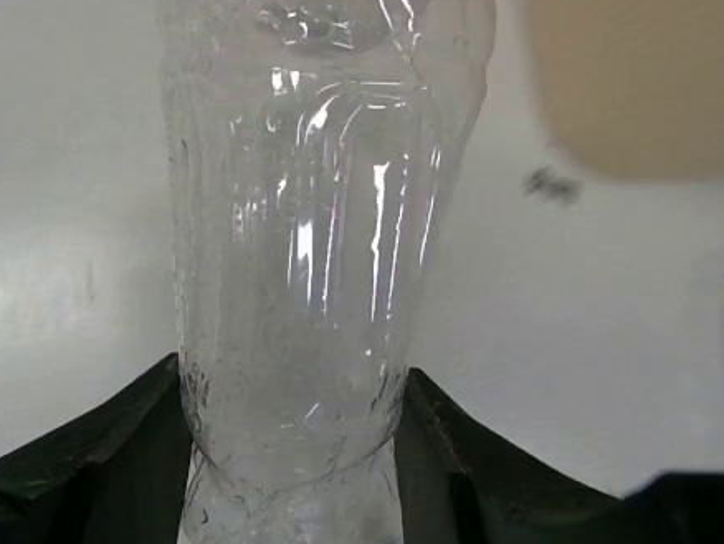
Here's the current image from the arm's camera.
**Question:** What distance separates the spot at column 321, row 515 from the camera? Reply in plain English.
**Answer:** Along the camera's viewing axis, the spot at column 321, row 515 is 16.6 cm out.

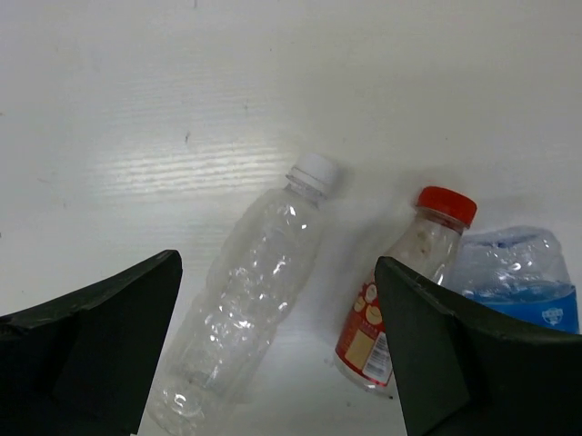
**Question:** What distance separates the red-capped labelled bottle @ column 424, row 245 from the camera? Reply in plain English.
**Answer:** Along the camera's viewing axis, the red-capped labelled bottle @ column 424, row 245 is 24.4 cm out.

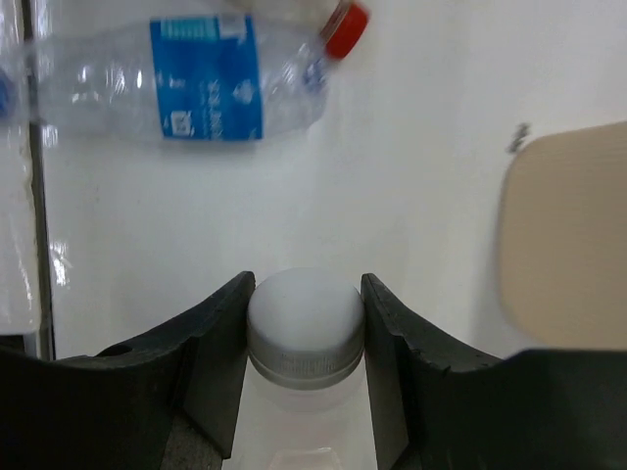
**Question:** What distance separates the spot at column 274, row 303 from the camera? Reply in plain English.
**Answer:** Along the camera's viewing axis, the spot at column 274, row 303 is 12.4 cm out.

